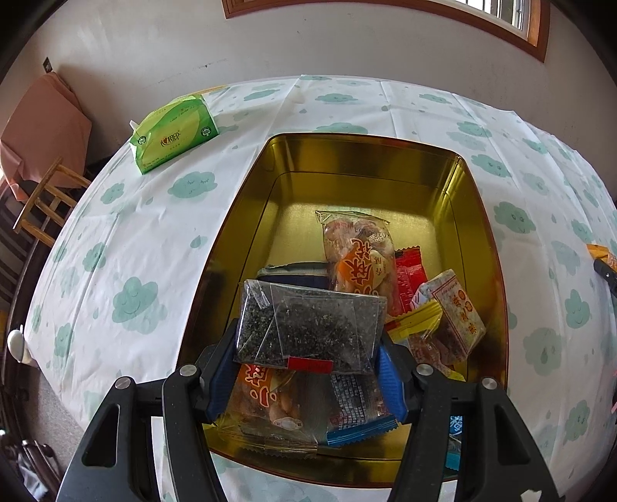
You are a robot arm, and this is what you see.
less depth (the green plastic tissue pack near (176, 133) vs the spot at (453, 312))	the spot at (453, 312)
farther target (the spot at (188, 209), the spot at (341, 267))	the spot at (188, 209)
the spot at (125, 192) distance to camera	27.1 centimetres
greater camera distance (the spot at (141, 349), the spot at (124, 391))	the spot at (141, 349)
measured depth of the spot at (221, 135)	29.4 centimetres
